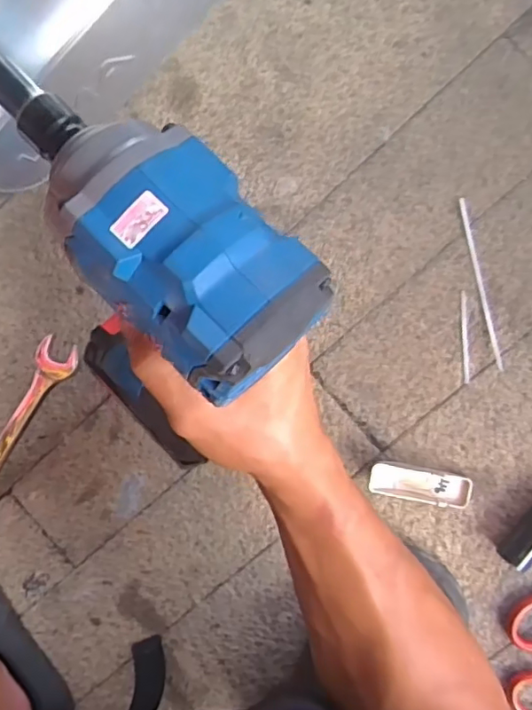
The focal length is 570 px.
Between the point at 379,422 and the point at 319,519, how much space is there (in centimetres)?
23.3

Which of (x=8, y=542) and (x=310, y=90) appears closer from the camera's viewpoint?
(x=310, y=90)

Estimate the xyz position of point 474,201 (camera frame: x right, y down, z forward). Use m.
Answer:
(0.173, -0.126, 0.467)

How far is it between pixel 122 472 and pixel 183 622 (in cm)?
15.2

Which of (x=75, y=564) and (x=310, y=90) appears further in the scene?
(x=75, y=564)

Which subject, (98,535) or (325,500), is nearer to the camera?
(325,500)

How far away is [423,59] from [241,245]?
377 mm

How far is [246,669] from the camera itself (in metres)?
0.530

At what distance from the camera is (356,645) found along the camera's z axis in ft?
0.960

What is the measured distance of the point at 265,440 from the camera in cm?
25.9

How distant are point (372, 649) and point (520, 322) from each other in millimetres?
301

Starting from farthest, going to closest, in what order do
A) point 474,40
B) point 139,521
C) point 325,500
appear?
point 139,521 → point 474,40 → point 325,500

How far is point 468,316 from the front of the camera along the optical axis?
47.5cm

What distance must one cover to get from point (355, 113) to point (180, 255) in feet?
1.177

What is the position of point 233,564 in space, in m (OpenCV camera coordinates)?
(-0.030, 0.193, 0.524)

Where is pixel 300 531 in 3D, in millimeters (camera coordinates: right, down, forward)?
(17, 88, 283)

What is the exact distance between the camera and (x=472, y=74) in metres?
0.459

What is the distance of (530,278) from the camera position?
468mm

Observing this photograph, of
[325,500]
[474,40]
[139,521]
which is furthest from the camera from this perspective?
[139,521]

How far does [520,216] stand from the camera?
1.517 feet

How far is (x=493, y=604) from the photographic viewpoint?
0.493 m

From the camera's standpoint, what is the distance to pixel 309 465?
0.272 metres

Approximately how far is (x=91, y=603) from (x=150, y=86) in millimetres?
481
